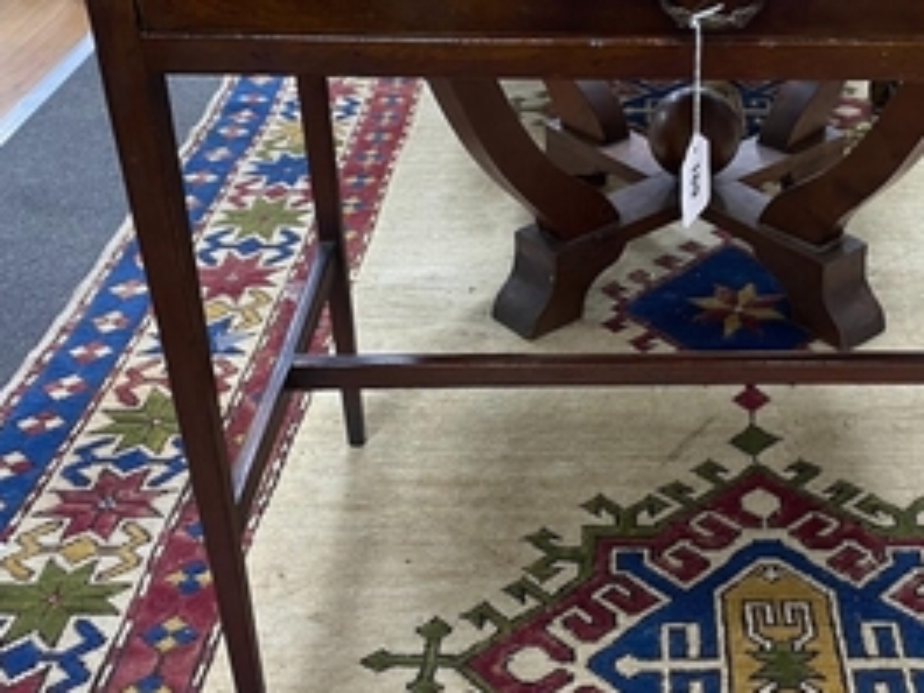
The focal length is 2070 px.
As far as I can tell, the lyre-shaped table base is 2.16m from the camera.
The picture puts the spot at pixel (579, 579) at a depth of 1.68m.
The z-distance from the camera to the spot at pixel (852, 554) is 1.71m.
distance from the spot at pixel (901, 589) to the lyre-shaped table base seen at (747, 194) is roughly 0.61m
